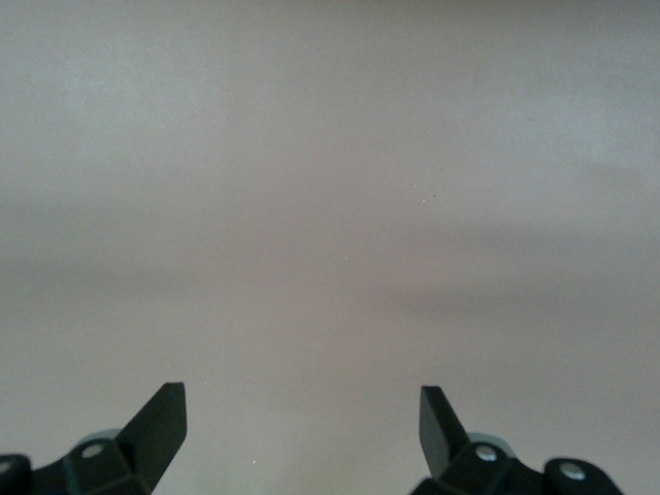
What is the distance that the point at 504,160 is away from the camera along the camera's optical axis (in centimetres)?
51.3

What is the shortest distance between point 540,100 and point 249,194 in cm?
38.8

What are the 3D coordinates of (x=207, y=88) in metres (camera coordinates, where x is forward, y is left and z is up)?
(0.490, 0.154, 0.199)

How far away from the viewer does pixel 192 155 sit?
0.509m

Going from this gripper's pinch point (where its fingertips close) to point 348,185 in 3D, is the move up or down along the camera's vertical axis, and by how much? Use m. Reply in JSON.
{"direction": "up", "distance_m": 0.143}

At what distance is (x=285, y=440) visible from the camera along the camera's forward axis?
0.609m

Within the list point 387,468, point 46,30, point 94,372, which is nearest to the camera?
point 46,30

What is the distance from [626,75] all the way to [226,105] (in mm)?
497

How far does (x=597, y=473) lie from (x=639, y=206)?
0.566m

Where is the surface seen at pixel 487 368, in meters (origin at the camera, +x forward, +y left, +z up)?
(0.581, -0.226, -0.175)

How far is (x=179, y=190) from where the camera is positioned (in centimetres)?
52.0

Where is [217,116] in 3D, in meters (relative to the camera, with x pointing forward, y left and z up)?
(0.498, 0.145, 0.167)

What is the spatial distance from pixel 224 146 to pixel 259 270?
0.169 metres

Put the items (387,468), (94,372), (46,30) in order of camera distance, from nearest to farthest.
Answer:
(46,30)
(94,372)
(387,468)

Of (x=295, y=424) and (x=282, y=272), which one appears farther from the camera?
(x=295, y=424)

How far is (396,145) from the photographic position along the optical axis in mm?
508

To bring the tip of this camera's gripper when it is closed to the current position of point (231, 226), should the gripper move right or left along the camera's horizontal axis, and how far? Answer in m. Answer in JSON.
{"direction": "left", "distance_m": 0.124}

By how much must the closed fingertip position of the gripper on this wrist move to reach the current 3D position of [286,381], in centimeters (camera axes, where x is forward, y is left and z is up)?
(42.1, 5.7, -13.4)

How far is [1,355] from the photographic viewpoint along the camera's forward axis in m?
0.573

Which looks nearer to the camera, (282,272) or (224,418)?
(282,272)

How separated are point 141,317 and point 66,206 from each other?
6.98 inches

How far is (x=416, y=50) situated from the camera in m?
0.481

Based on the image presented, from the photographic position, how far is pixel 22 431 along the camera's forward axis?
603 millimetres

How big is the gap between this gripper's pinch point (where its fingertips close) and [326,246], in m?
0.381

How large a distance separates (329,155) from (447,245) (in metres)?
0.199

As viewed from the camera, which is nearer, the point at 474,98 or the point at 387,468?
the point at 474,98

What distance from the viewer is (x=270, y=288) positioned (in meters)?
0.552
